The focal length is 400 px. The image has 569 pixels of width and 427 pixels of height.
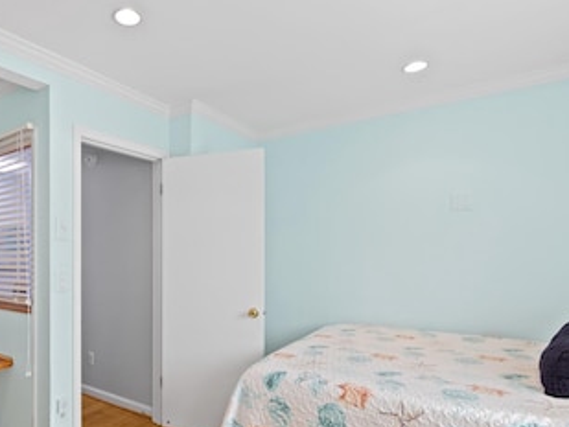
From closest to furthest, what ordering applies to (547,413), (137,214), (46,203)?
(547,413) → (46,203) → (137,214)

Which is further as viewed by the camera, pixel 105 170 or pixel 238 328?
pixel 105 170

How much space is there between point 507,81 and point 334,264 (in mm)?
1621

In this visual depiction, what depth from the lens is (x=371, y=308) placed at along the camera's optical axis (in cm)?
332

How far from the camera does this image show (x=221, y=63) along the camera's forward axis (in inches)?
95.0

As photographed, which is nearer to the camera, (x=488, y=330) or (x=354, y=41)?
(x=354, y=41)

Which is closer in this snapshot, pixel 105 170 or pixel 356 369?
pixel 356 369

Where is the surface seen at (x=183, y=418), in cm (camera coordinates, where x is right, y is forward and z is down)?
(-77, 274, 151)

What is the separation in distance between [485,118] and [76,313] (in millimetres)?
2975

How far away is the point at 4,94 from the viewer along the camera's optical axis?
2279mm

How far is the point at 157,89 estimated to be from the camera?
8.70 ft

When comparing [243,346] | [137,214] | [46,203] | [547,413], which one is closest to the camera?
[547,413]

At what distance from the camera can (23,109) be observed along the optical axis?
2.17 m

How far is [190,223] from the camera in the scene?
2.85 m

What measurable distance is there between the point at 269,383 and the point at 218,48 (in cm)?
177

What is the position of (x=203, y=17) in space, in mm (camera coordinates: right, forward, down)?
(-419, 1914, -917)

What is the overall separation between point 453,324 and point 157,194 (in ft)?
7.53

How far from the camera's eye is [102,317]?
10.9 ft

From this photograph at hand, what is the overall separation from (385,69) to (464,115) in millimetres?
784

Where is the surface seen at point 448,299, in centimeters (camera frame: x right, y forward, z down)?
(104, 317, 62)

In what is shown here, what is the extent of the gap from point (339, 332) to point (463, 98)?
5.97 ft

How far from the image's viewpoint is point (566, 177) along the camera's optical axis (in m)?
3.03

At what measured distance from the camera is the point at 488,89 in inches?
125
